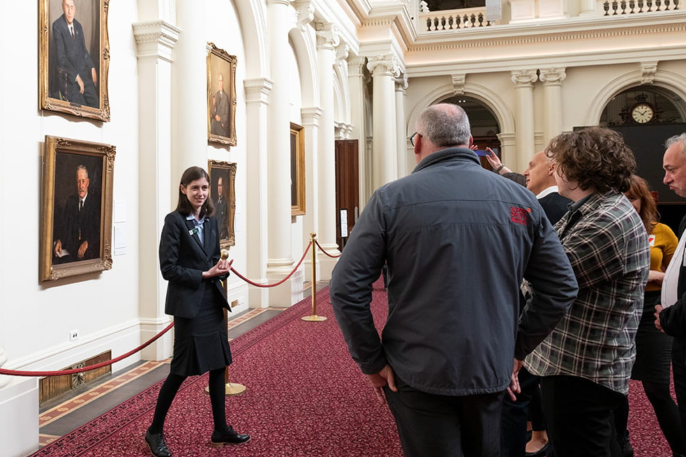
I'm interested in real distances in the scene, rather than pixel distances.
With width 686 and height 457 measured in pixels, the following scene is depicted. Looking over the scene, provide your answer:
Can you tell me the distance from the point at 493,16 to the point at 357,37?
5.15 meters

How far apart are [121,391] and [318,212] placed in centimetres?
800

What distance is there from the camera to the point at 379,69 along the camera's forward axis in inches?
608

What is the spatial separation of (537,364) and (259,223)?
703 centimetres

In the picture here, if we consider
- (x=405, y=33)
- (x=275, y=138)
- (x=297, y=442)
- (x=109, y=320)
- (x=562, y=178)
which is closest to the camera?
(x=562, y=178)

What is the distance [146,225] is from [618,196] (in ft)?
16.4

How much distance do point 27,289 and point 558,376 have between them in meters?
4.08

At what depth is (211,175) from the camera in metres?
7.76

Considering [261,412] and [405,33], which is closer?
[261,412]

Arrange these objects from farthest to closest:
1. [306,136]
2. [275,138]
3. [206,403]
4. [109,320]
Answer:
1. [306,136]
2. [275,138]
3. [109,320]
4. [206,403]

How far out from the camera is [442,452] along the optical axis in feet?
6.58

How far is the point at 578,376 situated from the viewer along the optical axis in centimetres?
233

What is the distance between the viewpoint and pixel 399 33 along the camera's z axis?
1672 cm

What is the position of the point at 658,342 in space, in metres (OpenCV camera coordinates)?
(1.70, 0.61, 3.32)

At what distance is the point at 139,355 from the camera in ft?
20.2

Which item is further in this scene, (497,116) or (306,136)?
(497,116)

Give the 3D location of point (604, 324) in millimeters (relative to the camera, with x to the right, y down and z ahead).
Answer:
(1016, 375, 2387)

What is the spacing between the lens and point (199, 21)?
672 cm

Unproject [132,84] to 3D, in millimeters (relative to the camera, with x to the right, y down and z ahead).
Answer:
(-2193, -1507, 6241)

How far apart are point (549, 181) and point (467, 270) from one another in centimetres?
185

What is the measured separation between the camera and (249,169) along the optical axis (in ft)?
30.4

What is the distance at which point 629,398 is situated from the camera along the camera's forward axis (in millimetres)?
5029

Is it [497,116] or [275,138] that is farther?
[497,116]
